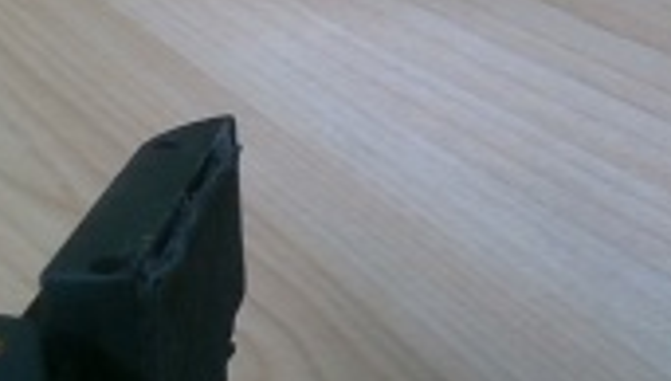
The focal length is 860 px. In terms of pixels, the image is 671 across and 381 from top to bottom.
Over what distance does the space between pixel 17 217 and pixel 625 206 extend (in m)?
0.12

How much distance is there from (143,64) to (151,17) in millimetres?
13

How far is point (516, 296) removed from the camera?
15.3cm

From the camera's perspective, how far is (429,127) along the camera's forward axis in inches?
6.74

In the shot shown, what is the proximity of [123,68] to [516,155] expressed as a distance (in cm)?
8.5

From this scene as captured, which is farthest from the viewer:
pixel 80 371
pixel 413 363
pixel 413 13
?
pixel 413 13

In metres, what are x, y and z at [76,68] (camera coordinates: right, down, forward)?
(-0.055, -0.027, 0.187)

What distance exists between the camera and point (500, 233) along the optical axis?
0.522 ft

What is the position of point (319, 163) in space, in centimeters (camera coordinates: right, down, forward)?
(-0.3, -0.6, 17.0)

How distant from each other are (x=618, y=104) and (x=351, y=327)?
0.07 m

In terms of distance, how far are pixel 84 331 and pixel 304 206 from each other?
96mm

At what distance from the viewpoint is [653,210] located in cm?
15.8

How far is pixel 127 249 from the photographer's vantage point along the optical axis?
2.93 inches

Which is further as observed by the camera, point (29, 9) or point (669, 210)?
point (29, 9)

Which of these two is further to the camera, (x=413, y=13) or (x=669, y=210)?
(x=413, y=13)

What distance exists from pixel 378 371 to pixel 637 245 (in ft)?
0.17

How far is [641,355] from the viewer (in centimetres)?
14.6

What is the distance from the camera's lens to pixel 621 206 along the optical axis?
0.16 metres

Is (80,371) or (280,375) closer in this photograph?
(80,371)

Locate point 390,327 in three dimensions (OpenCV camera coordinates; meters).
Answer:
(0.010, 0.024, 0.153)

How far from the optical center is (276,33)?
0.19 m

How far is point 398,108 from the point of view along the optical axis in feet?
0.57

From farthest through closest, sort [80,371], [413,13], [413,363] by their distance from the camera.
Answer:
[413,13] → [413,363] → [80,371]
